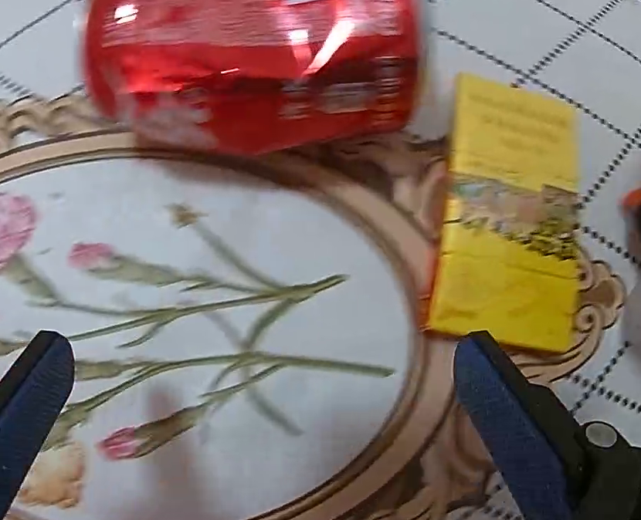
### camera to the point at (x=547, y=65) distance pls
19.2 cm

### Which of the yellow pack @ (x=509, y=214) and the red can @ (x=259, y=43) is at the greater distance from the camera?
the yellow pack

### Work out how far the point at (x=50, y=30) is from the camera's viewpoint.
18.1 cm

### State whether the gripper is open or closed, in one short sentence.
The gripper is open.

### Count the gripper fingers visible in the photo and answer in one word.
Two

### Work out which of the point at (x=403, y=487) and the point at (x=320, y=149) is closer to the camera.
the point at (x=403, y=487)

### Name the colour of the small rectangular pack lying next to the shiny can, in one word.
Yellow

